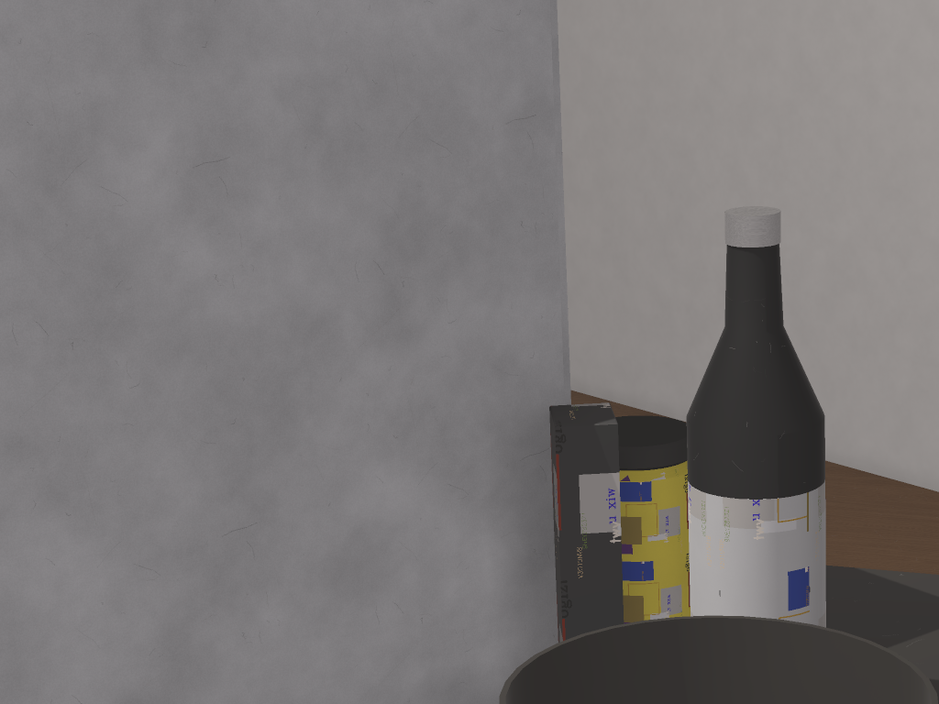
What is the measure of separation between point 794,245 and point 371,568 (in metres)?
3.283

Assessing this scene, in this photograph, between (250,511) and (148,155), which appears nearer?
(148,155)

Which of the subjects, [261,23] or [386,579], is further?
[386,579]

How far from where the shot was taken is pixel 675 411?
4725mm

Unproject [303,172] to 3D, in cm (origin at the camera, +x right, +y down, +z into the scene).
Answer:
(-8.7, -9.4, 107.2)

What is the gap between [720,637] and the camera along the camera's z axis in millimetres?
1034

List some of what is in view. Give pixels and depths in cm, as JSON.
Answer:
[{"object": "bottle", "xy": [756, 450], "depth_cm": 109.5}]

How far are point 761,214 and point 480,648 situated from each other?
308 mm

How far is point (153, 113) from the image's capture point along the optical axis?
40.02 inches

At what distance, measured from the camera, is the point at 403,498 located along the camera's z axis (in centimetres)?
114.6

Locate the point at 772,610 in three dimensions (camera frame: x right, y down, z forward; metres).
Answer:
(0.166, 0.142, 1.117)

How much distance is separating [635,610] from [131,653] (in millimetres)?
329

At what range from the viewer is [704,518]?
44.14 inches

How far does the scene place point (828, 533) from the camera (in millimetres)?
3911

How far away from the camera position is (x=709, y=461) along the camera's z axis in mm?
1110

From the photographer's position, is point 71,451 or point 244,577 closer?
point 71,451

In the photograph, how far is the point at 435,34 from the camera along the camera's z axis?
3.628ft

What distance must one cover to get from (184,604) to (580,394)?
3.926m
